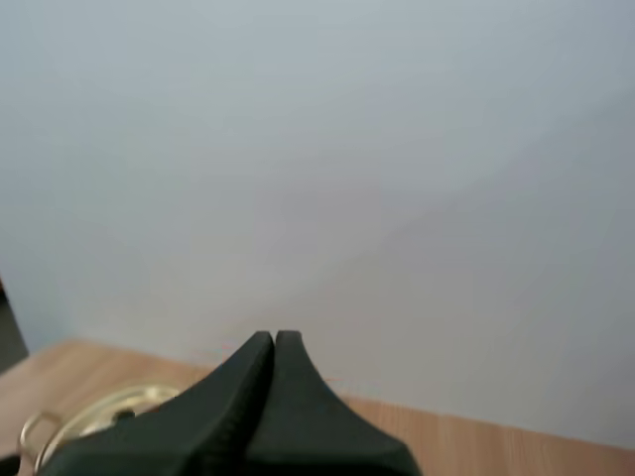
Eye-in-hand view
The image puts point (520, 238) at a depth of 16.8 in.
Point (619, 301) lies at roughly 16.7 in from the camera.
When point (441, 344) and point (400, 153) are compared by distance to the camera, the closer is point (400, 153).
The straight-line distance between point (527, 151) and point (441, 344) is 10.1 in.
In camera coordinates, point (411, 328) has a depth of 19.8 in.
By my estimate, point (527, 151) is 15.5 in from the camera.
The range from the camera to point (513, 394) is 19.7 in.
